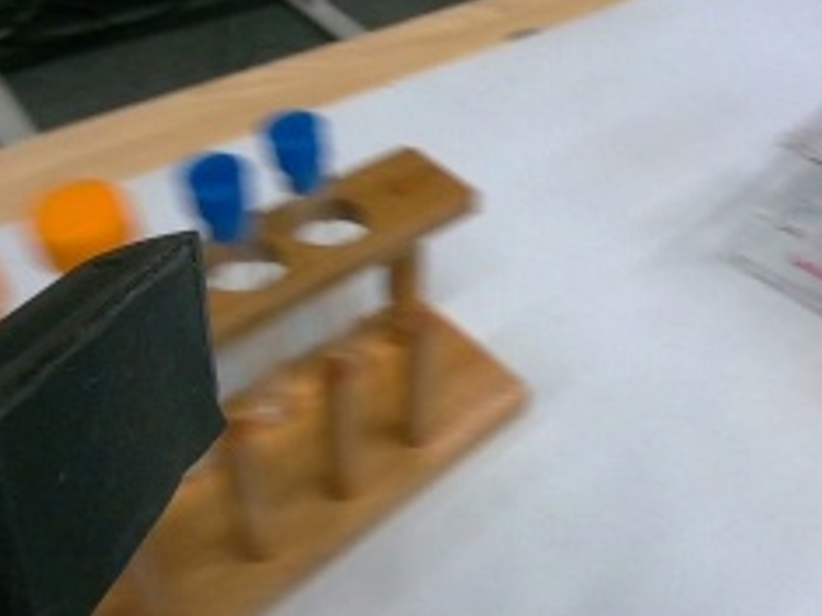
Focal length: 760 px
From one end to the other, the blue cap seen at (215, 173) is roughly 2.1 cm.
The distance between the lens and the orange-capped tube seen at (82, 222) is 16.2 cm.
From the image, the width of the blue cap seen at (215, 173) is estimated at 1.3 cm.
